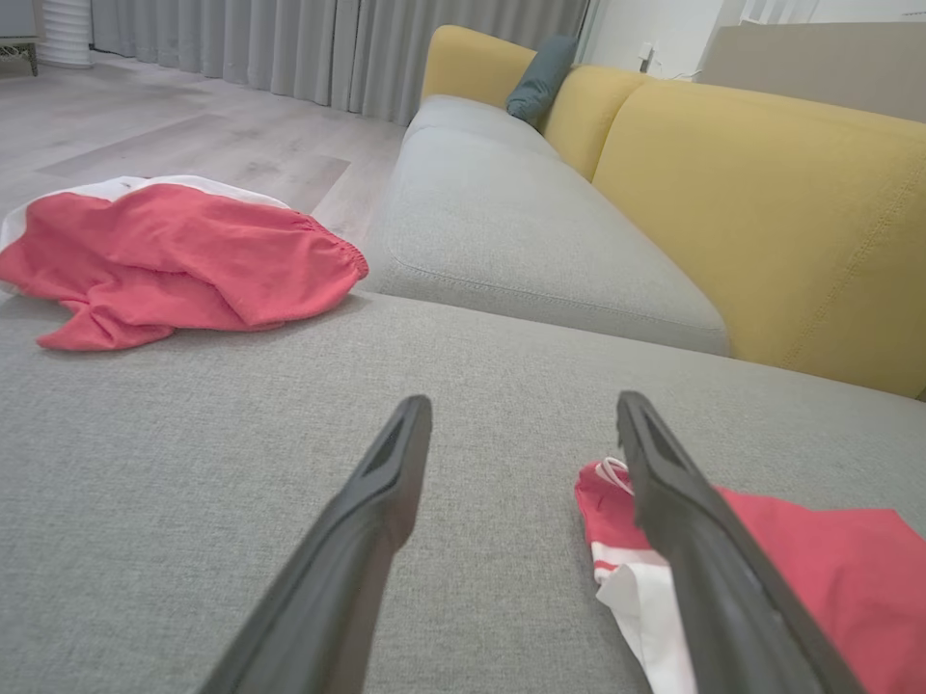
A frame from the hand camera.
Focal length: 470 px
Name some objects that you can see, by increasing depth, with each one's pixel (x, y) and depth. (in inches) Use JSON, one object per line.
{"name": "dark teal pillow", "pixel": [542, 79], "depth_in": 86.0}
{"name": "white ribbed floor lamp", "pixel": [67, 23], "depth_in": 86.2}
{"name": "gray curtain", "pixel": [366, 57], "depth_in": 123.4}

